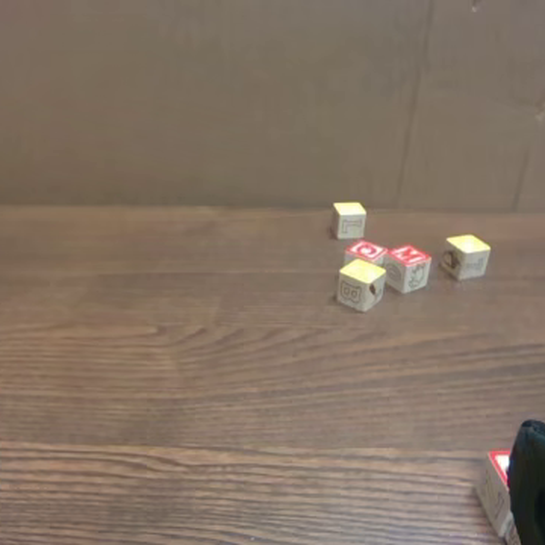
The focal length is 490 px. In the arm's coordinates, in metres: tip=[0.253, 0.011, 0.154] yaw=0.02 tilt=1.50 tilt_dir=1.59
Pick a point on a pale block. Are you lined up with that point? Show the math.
Pale block: pixel (406, 259)
Spot straight below the gripper: below the image
Gap right in the image ≈ 0.145 m
Gap up in the image ≈ 0.320 m
Image right, in the arm's axes = (cos(yaw), sin(yaw)) = (cos(0.02), sin(0.02)) = (1.000, 0.020)
Image up, in the arm's axes = (-sin(yaw), cos(yaw)) = (-0.020, 1.000)
Move = gap right × image right + gap up × image up = 0.145 × (1.000, 0.020) + 0.320 × (-0.020, 1.000) = (0.139, 0.323) m
Goal = tip + move = (0.253, 0.011) + (0.139, 0.323) = (0.392, 0.334) m
Length of the move = √(0.139² + 0.323²) = 0.352 m
Lined up (within 0.02 m)? 0.352 ≥ 0.02, so no
